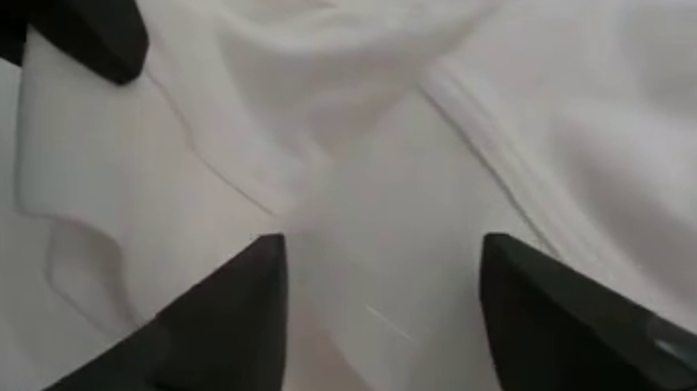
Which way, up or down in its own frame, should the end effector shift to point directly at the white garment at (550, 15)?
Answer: up
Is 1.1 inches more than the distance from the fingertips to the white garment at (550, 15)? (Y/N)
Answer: N
